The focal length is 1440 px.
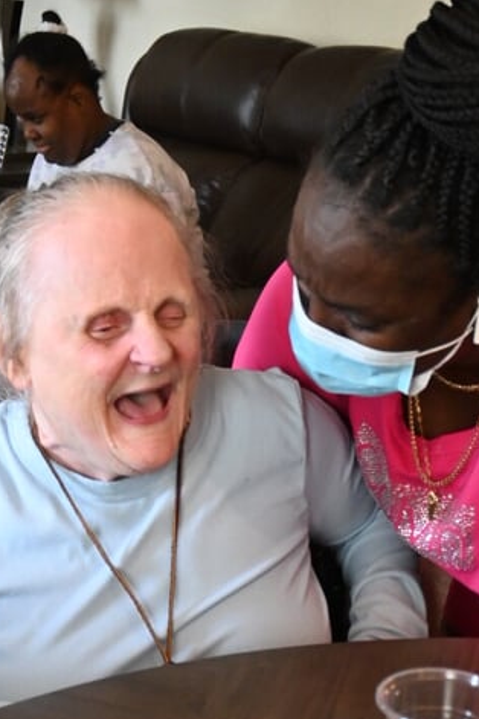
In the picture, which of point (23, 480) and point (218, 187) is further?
point (218, 187)

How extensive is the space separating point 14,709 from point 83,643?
0.78 feet

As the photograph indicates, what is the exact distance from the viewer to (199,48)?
4.35m

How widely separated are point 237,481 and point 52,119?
92.1 inches

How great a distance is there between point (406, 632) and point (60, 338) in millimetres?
439

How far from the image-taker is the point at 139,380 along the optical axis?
4.42 ft

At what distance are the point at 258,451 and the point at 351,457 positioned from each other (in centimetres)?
11

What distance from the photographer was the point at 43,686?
1.31m

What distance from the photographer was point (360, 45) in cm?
410

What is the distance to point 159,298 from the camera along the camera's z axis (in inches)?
53.8

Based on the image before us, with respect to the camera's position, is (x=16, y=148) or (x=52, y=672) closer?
(x=52, y=672)

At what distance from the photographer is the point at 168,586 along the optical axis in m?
1.34

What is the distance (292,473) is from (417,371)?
0.22 metres

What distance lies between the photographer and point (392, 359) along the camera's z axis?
1.23 metres

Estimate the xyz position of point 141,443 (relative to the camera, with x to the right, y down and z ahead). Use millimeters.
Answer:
(-91, 78, 1342)

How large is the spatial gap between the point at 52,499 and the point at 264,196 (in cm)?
268

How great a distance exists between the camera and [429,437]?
1.37 metres

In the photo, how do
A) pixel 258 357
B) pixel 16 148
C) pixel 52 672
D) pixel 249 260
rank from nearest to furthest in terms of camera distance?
1. pixel 52 672
2. pixel 258 357
3. pixel 249 260
4. pixel 16 148

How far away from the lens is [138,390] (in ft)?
4.43

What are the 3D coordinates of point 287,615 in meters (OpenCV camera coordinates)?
(0.05, 0.25, 1.37)

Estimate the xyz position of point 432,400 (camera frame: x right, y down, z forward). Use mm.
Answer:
(182, 39, 1350)

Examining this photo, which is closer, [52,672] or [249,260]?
[52,672]

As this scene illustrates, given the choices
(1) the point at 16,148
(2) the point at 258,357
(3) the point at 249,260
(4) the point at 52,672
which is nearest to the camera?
(4) the point at 52,672
